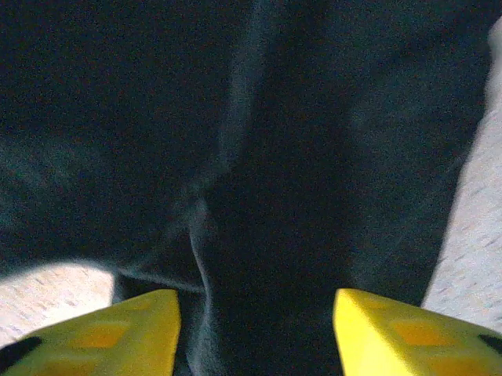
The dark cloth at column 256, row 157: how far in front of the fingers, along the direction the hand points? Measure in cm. 8.7
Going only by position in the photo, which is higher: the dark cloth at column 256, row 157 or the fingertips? the dark cloth at column 256, row 157
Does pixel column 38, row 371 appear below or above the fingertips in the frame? below
